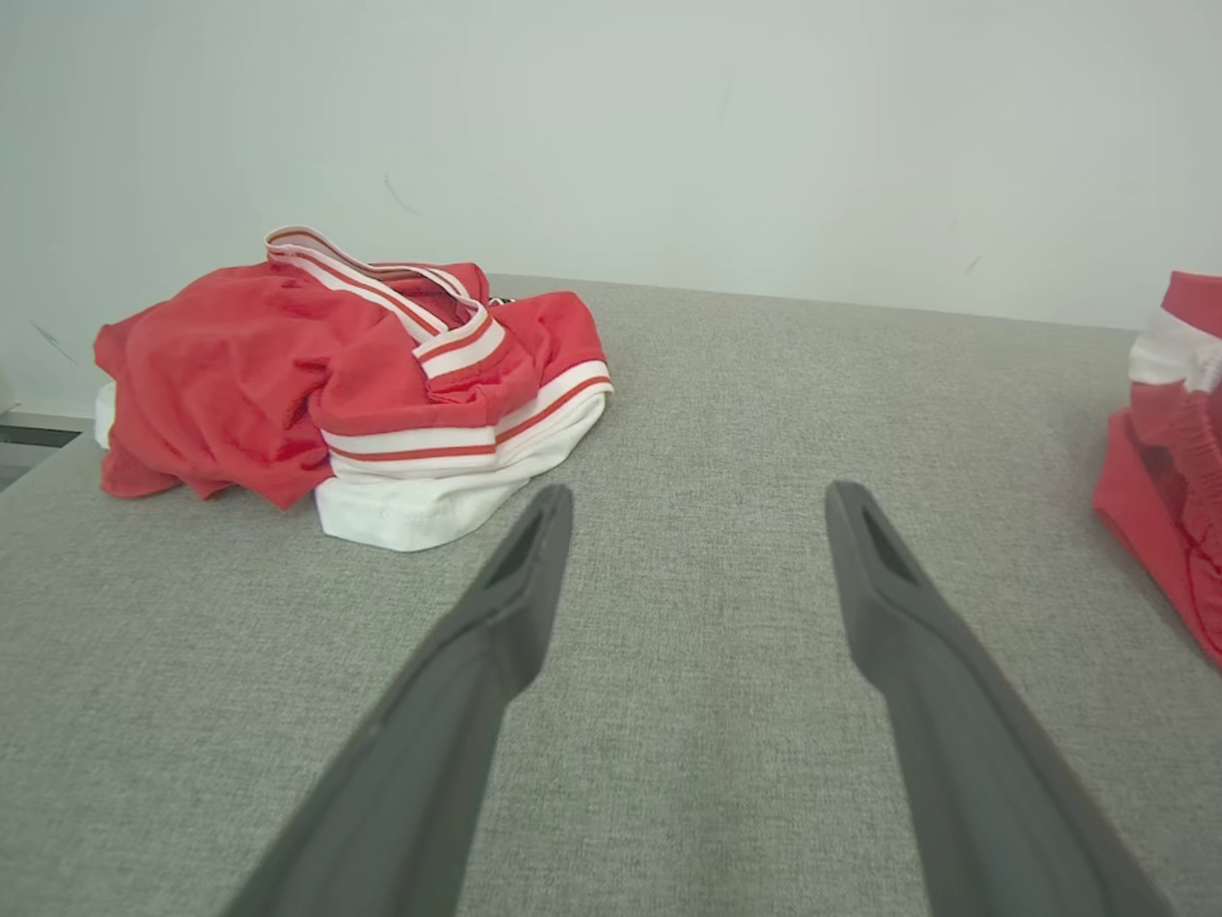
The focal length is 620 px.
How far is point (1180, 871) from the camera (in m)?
0.165
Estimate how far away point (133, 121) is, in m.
0.581
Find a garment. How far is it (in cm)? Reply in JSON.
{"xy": [337, 377], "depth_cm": 23.1}
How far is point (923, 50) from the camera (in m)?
0.530
